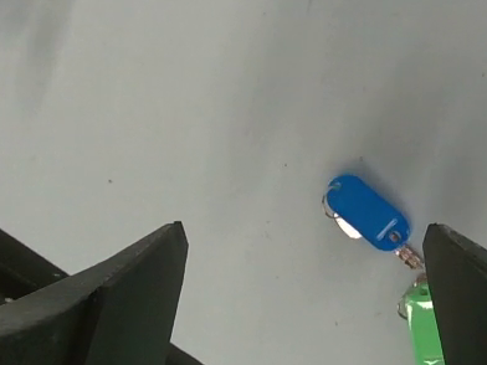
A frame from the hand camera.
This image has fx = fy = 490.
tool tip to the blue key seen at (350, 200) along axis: 3 in
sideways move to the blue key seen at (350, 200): right by 1 in
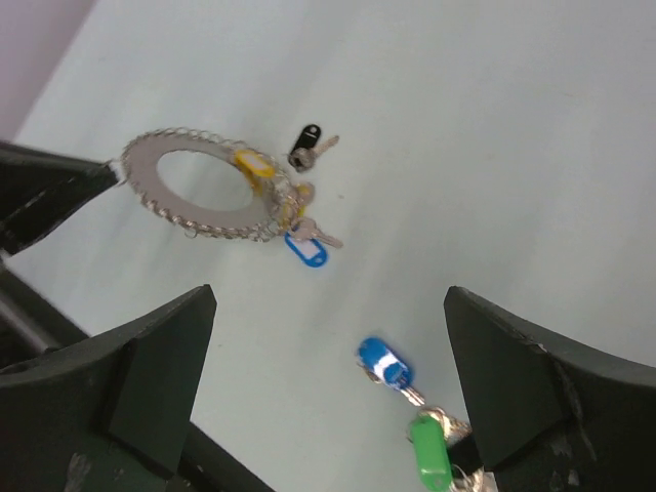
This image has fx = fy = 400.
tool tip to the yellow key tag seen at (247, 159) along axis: 9 in
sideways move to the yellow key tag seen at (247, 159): left by 3 in
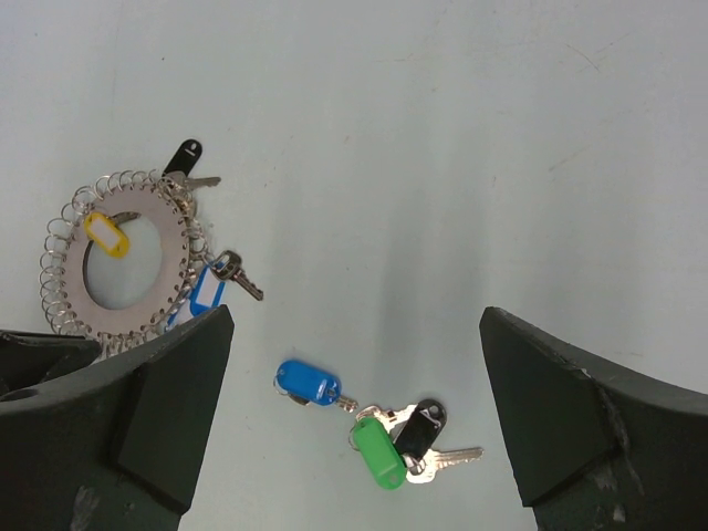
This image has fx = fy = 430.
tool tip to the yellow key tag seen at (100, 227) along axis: 8 in
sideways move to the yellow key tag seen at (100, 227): left by 9 in
